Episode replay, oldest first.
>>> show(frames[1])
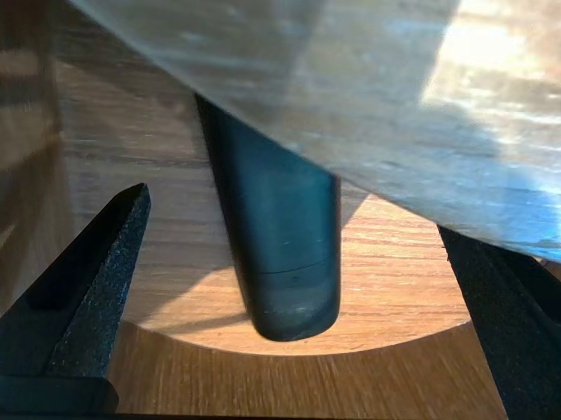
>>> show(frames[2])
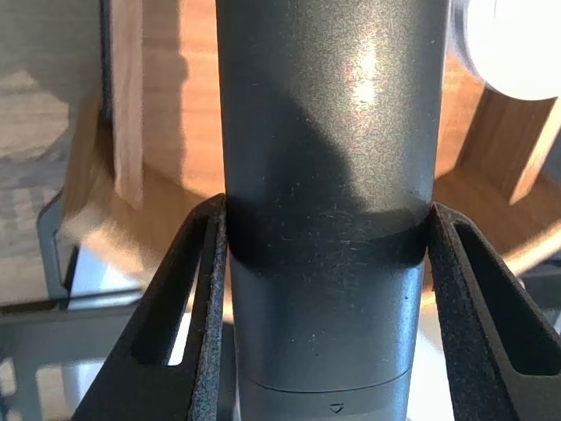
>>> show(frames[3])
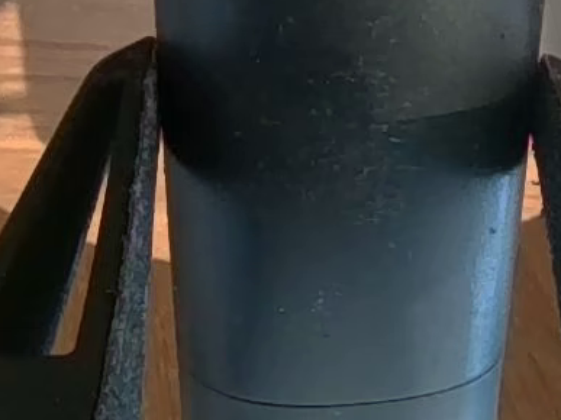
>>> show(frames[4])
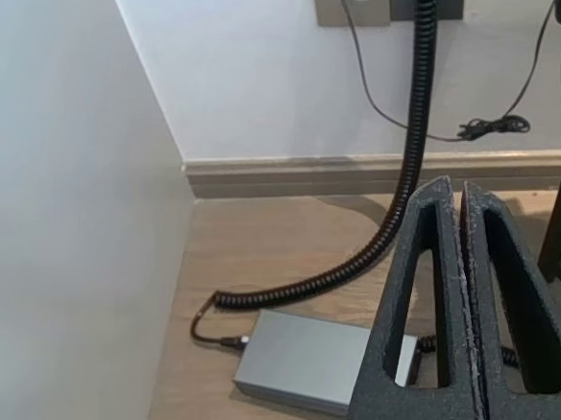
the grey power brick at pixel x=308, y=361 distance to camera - 0.776m
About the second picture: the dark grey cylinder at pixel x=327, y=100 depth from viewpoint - 0.101m
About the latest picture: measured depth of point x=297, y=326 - 0.809m
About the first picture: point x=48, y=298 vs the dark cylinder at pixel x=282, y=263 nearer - Point x=48, y=298
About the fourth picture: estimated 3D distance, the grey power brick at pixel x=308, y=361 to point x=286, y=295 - 0.147m
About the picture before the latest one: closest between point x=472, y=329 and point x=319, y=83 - Point x=319, y=83
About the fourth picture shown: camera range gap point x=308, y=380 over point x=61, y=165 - 0.109m
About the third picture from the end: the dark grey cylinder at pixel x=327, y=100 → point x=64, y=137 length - 0.821m
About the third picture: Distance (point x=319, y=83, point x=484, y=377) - 0.059m
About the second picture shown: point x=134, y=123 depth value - 0.261m
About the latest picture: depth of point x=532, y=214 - 0.926m
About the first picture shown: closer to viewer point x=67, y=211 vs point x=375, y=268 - Point x=67, y=211
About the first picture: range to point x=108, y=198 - 0.149m
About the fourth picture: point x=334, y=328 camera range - 0.789m
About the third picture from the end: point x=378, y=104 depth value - 0.102m
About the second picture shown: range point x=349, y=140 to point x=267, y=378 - 0.065m
